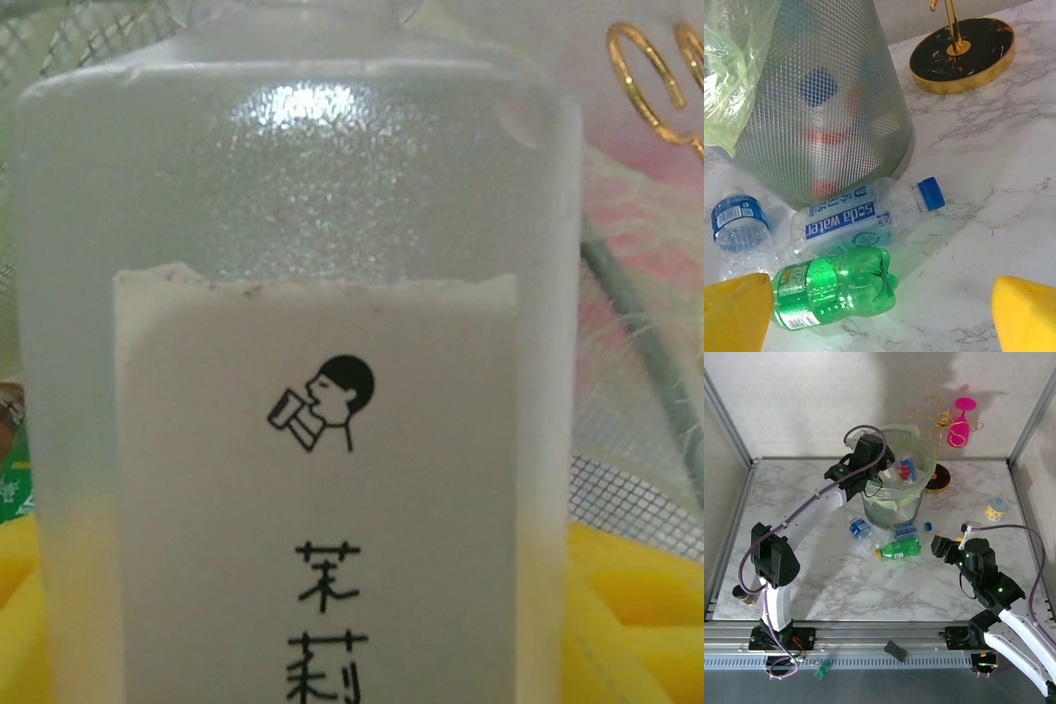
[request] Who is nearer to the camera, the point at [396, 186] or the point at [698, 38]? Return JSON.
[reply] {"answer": "point at [396, 186]"}
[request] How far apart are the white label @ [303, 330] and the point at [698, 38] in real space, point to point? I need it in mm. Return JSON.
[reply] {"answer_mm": 355}
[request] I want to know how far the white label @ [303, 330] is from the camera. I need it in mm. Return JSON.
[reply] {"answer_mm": 54}
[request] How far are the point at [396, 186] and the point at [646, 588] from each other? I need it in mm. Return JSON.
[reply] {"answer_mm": 51}
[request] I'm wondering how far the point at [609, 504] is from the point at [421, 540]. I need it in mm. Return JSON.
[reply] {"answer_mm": 176}
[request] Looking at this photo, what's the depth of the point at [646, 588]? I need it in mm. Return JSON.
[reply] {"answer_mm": 69}
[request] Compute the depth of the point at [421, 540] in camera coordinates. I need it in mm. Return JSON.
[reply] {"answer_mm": 55}
